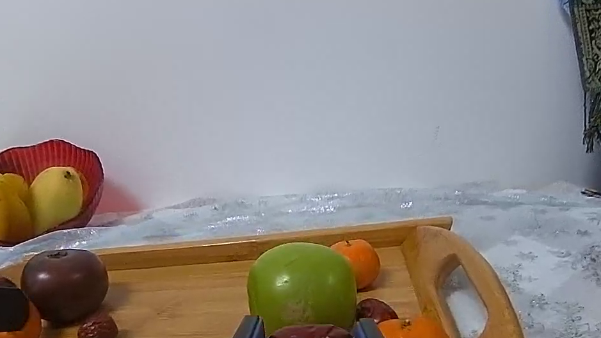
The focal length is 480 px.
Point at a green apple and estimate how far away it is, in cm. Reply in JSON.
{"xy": [299, 281], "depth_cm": 22.2}
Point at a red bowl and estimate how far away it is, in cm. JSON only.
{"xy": [32, 160], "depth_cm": 64.8}
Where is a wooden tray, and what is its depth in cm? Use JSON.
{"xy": [171, 296], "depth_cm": 32.8}
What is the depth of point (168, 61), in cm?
65.1
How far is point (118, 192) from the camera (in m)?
0.72
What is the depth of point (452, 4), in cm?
60.3
